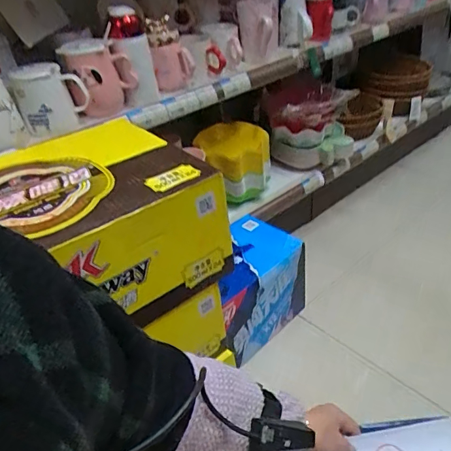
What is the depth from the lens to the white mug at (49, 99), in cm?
76.2
